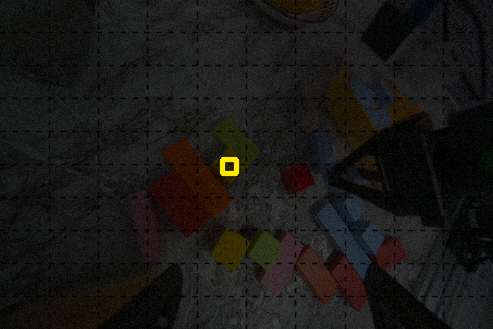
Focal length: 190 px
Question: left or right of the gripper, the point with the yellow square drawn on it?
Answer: It's left for the point with the yellow square drawn on it.

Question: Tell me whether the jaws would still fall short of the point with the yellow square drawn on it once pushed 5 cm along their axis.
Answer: yes

